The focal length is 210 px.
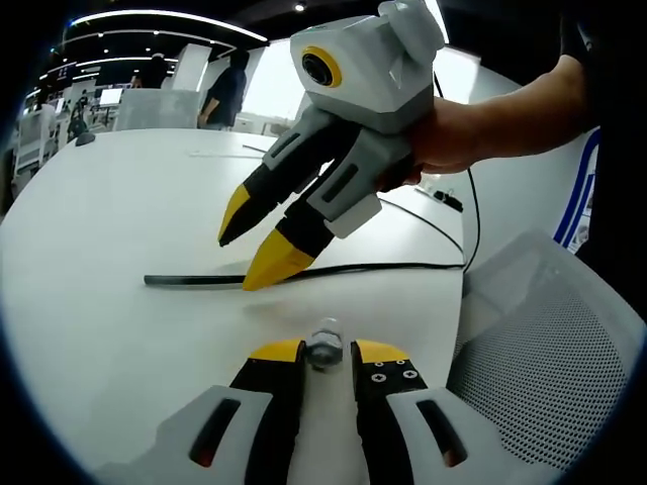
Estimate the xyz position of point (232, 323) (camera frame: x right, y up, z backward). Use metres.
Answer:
(-0.062, -0.052, -0.124)

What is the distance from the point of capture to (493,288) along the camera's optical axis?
26.5 centimetres

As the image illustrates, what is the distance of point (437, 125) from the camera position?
106 mm

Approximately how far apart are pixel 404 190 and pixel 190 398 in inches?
46.44

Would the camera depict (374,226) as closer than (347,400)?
No

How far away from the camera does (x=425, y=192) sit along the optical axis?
137.0 cm

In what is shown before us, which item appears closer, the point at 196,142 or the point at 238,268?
the point at 238,268

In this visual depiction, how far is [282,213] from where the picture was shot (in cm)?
29.3

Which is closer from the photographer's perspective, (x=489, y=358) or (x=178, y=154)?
(x=489, y=358)

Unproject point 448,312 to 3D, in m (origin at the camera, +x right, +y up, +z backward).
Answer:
(0.147, -0.082, -0.221)

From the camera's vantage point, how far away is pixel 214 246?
7.16 inches

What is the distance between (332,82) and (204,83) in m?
6.873

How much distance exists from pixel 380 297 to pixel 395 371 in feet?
0.435

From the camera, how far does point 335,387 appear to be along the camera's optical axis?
0.110 m

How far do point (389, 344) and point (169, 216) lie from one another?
0.832ft

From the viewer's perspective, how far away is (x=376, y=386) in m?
0.067

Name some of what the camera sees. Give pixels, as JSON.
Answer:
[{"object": "cable gland", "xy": [326, 340]}]

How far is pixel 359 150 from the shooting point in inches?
4.11
